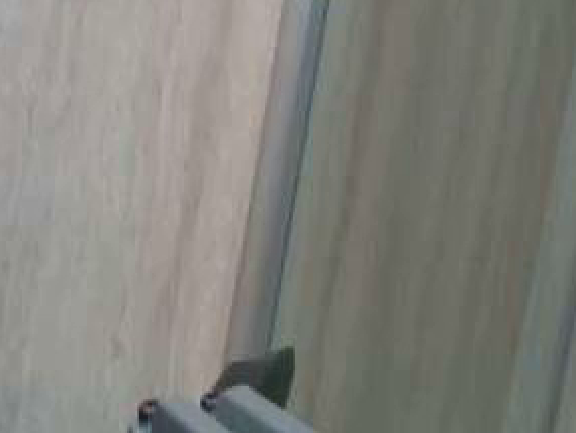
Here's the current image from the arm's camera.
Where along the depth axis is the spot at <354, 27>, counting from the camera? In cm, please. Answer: It's roughly 67.9 cm from the lens.
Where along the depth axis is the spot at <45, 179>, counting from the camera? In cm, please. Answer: It's roughly 58.1 cm from the lens.
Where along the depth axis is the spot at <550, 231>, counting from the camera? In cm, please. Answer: It's roughly 53.2 cm from the lens.
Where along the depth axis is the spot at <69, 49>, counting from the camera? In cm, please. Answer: It's roughly 57.0 cm from the lens.
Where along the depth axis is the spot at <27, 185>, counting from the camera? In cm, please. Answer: It's roughly 57.2 cm from the lens.
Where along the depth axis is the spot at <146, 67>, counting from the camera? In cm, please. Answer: It's roughly 61.8 cm from the lens.
